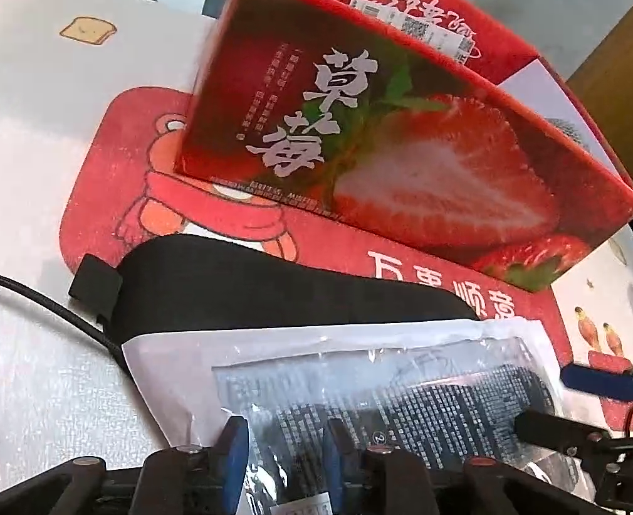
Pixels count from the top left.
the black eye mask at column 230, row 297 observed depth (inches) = 8
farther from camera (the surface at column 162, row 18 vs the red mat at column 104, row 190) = surface at column 162, row 18
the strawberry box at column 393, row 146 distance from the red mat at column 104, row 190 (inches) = 6
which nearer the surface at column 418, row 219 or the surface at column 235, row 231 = surface at column 235, row 231
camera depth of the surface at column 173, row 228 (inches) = 9
